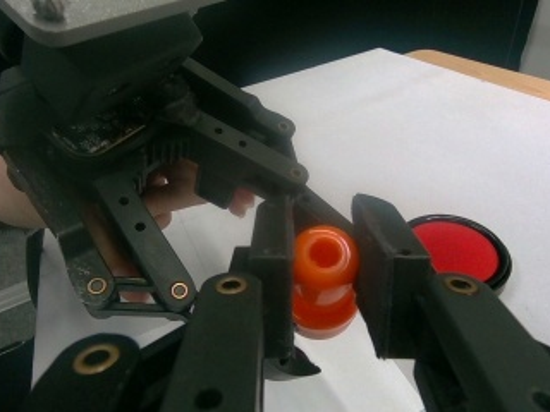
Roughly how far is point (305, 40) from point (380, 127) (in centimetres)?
43.3

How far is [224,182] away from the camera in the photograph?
0.152 metres

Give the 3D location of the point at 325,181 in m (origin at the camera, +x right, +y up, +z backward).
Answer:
(0.044, 0.021, -0.320)

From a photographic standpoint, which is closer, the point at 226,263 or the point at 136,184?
the point at 136,184

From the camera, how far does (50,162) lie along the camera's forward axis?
0.119 metres

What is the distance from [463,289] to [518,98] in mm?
418

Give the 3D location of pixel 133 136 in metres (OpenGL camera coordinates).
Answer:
(-0.046, 0.023, -0.124)

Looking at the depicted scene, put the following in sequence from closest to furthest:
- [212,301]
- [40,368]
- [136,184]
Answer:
[212,301] → [136,184] → [40,368]

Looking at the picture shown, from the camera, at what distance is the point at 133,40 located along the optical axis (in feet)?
0.316

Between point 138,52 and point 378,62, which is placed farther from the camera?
point 378,62

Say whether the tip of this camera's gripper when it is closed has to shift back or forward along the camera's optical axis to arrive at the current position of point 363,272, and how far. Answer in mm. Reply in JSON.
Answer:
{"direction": "back", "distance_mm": 24}

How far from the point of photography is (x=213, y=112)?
0.153 m

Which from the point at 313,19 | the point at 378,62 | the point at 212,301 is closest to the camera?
the point at 212,301

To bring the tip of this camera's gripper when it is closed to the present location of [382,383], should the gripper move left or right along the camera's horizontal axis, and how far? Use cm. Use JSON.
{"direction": "right", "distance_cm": 3.9}

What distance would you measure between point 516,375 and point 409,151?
0.314m

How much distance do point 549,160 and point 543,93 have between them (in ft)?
0.598

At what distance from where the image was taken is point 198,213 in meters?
0.309

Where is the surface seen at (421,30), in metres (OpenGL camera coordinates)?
(0.376, 0.450, -0.934)

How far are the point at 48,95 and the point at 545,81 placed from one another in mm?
544

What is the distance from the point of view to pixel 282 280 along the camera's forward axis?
2.90 inches

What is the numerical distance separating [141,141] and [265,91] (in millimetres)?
392

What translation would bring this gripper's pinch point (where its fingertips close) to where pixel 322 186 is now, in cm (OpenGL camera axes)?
(2.7, 2.3, -20.3)

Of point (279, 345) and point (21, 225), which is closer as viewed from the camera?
point (279, 345)

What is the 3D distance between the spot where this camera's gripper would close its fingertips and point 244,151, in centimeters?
4.4

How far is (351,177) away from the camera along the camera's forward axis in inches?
12.56

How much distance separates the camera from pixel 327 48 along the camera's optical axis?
76.9 centimetres

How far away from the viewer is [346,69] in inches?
20.59
